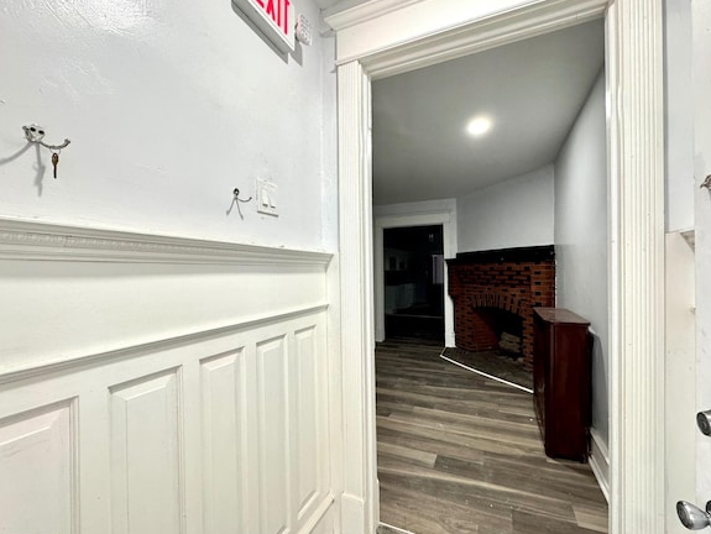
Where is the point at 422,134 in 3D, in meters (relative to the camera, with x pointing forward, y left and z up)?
(2.54, -0.57, 1.12)

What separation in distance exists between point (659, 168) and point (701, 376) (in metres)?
0.69

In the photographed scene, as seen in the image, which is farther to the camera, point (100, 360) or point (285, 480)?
point (285, 480)

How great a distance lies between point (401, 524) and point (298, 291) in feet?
4.04

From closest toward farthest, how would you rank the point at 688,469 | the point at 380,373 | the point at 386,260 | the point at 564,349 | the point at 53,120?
1. the point at 53,120
2. the point at 688,469
3. the point at 564,349
4. the point at 380,373
5. the point at 386,260

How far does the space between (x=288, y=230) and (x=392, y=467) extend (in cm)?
159

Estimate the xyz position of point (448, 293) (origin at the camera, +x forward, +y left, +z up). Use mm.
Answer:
(4416, -1382, -402)

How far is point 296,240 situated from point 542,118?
2.28m

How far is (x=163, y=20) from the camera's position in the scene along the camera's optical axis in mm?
738

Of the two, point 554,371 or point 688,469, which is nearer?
point 688,469

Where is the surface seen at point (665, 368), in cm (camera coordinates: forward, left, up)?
(91, -96, -32)

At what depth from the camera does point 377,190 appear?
4.04 meters

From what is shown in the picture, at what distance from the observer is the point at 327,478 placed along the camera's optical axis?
1306mm

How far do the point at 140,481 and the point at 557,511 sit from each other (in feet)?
6.01

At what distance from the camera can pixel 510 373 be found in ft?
10.5

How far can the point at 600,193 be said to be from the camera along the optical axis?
1822 mm

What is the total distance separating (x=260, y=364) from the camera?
3.23ft

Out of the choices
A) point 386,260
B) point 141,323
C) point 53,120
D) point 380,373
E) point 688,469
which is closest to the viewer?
point 53,120

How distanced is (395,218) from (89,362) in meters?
4.47

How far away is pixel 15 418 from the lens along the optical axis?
0.49 m

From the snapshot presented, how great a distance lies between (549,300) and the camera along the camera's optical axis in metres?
3.17

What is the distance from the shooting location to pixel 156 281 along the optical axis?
0.69m

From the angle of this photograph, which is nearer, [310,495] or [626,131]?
[626,131]
